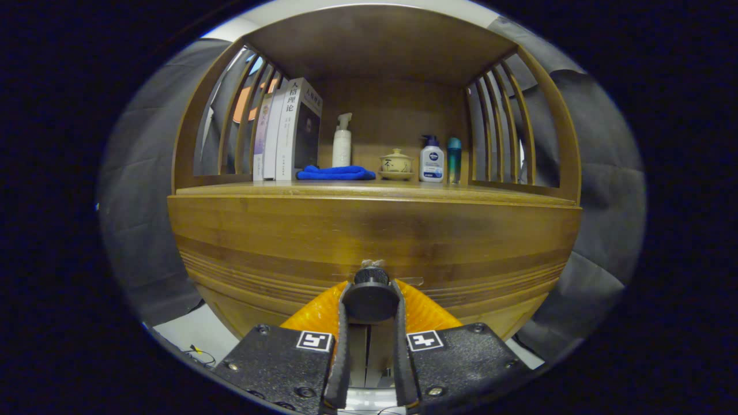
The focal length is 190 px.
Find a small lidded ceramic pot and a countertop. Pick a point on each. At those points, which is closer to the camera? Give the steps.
Small lidded ceramic pot: at (395, 165), depth ≈ 40.2 cm
Countertop: at (461, 193), depth ≈ 14.4 cm
Comparison: 14.4 < 40.2
Answer: countertop
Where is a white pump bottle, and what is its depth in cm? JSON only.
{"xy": [431, 162], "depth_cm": 43.6}
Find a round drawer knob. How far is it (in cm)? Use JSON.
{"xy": [370, 293], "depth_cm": 10.5}
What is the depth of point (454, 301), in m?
0.15
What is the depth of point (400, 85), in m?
0.42
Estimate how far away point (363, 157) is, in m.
0.47
